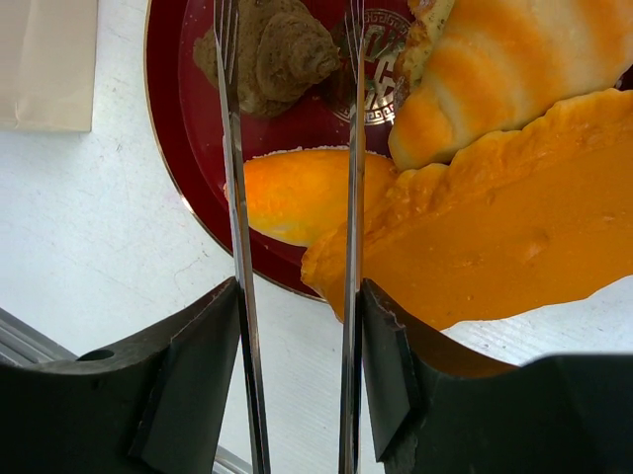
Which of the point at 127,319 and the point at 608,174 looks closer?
the point at 608,174

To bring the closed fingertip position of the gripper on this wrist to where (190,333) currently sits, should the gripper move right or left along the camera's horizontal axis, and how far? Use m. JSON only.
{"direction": "left", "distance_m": 0.023}

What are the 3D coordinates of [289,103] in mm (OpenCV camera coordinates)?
(-16, -84, 232)

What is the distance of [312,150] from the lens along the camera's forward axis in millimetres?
216

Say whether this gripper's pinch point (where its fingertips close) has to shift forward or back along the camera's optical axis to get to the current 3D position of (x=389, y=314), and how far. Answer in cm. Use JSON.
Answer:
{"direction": "back", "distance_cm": 4.5}

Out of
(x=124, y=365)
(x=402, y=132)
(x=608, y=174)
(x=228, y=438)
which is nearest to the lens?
(x=124, y=365)

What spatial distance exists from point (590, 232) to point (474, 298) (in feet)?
0.19

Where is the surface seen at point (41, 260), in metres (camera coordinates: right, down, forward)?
(-0.257, 0.016, 0.357)

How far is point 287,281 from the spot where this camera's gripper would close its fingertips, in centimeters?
11.5

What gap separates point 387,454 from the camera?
0.09 metres

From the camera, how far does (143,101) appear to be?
0.30 meters

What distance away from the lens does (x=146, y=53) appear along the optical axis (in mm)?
259

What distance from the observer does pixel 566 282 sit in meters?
0.18

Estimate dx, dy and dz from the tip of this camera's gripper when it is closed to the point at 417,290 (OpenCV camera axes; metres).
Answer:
(0.055, 0.007, 0.038)

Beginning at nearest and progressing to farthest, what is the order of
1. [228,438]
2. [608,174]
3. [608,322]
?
[608,174] < [608,322] < [228,438]

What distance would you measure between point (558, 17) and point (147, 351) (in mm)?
184

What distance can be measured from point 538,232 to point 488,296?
0.131 ft

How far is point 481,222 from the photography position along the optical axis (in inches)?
6.49

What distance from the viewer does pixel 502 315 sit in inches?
7.77

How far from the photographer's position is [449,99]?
0.564 feet

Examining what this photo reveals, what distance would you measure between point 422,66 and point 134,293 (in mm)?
285

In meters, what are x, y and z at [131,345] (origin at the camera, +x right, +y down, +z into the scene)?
(-0.040, 0.022, 0.082)

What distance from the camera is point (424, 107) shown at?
18.0 centimetres

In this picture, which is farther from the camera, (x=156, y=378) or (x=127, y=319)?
(x=127, y=319)

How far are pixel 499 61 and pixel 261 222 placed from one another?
0.462 ft

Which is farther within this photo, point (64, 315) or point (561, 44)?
point (64, 315)

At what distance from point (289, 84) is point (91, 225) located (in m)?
0.23
